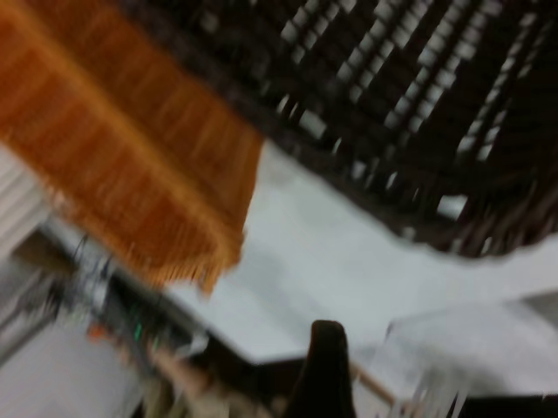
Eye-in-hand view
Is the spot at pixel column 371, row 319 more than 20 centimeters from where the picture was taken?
yep

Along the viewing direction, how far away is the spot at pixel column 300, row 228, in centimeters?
43.8 centimeters

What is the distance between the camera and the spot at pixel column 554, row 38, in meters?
0.199 meters

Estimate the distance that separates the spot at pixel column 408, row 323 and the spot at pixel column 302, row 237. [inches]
4.6 inches

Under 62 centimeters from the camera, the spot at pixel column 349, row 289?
yep

